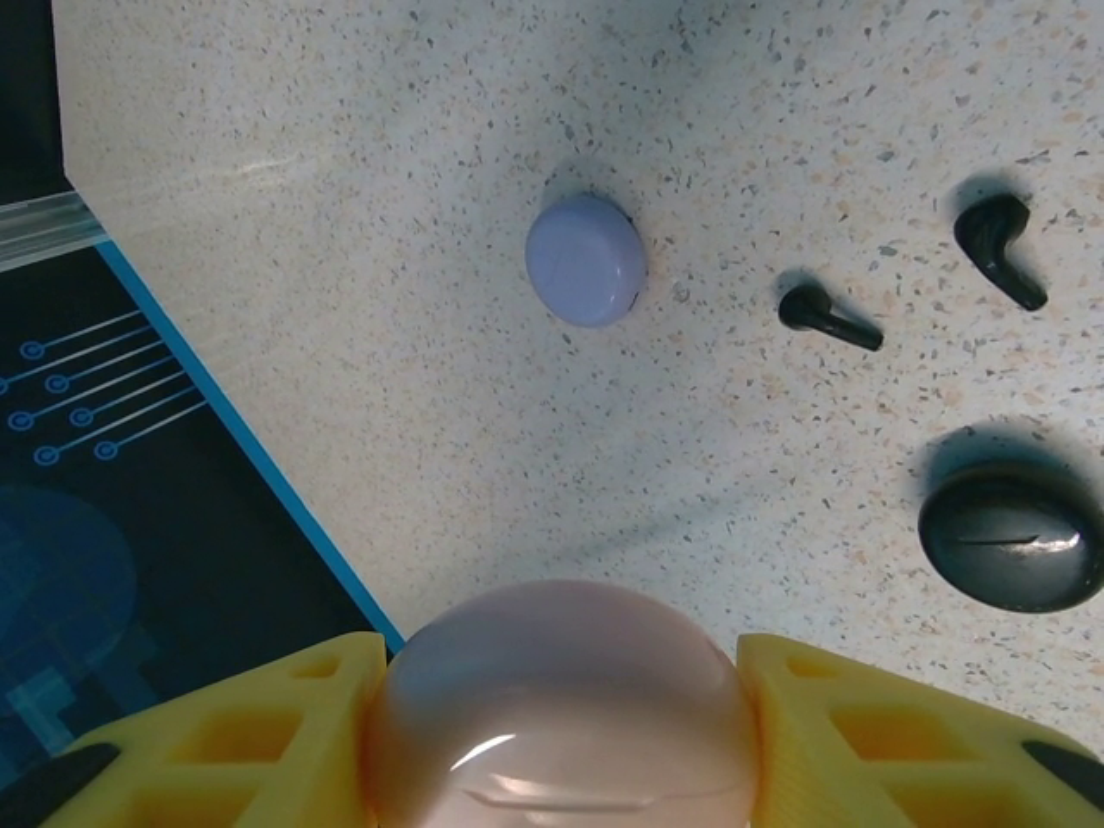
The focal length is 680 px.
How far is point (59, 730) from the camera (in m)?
0.52
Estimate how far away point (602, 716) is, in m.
0.07
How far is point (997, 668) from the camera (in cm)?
23.6
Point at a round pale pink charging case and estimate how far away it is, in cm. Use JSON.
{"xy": [561, 708], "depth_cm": 7.5}
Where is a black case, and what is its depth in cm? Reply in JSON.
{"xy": [1011, 539], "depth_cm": 19.1}
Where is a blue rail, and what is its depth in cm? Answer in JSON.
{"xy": [219, 401], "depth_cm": 64.2}
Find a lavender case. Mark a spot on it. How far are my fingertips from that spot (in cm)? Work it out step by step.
Where the fingertips would meet: at (564, 671), depth: about 9.3 cm
Lavender case: at (587, 259), depth: about 24.3 cm
Ahead = object depth - fingertip depth = 24.3 - 9.3 = 15.0 cm
Right of the fingertips: about 1.0 cm
Down from the fingertips: about -9.3 cm
Total distance = sqrt(ahead^2 + right^2 + down^2) = sqrt(15.0^2 + 1.0^2 + (-9.3)^2) = 17.7 cm
